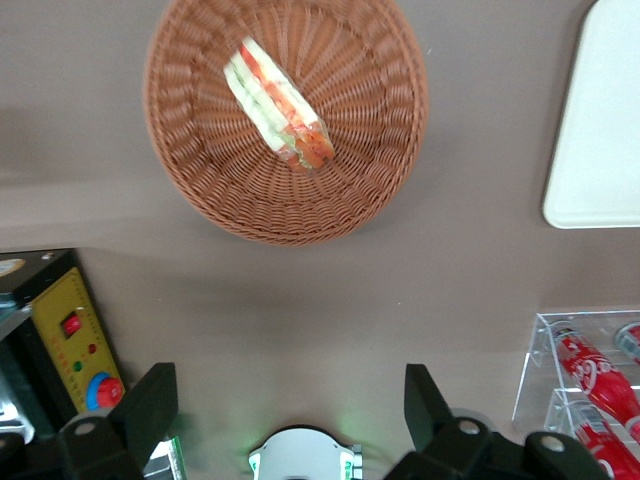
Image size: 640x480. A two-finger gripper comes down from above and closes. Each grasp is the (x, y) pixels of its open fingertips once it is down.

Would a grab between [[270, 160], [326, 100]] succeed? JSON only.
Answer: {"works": true}

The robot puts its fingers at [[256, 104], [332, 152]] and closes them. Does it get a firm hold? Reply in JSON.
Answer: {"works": false, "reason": "slips"}

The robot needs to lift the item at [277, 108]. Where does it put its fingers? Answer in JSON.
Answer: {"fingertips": [[256, 144], [320, 94]]}

